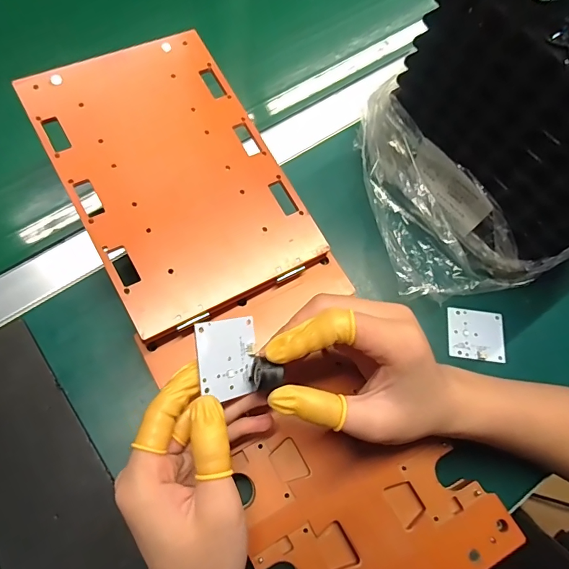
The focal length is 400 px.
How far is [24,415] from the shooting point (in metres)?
0.277

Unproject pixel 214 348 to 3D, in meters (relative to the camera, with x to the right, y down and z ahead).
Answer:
(-0.041, 0.037, 0.222)

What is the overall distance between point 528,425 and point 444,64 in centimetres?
26.5

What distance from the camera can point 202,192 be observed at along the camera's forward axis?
315 millimetres

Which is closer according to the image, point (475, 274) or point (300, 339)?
point (300, 339)

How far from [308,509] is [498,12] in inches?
13.44

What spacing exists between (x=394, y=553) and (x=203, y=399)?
0.551ft

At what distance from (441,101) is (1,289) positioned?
39.6 centimetres

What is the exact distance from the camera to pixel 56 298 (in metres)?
0.325

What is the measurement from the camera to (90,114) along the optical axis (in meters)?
0.312

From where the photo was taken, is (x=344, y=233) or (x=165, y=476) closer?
(x=165, y=476)

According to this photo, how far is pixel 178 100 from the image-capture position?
0.338 meters

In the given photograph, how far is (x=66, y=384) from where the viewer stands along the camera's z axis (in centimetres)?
29.4

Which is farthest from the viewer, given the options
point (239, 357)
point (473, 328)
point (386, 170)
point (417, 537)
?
point (386, 170)

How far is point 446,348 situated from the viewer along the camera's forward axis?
13.92 inches

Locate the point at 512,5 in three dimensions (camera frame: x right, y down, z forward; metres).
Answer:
(0.136, -0.168, 0.278)

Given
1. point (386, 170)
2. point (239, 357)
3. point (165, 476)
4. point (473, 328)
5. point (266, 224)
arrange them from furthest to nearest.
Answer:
point (386, 170) → point (473, 328) → point (266, 224) → point (239, 357) → point (165, 476)

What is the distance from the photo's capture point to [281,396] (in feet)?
0.713

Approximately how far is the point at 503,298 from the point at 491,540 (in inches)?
7.73

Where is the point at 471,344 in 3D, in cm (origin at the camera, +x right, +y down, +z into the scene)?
(15.5, 5.2, 35.5)

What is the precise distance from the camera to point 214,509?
0.185 metres

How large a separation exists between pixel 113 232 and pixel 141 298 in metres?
0.055
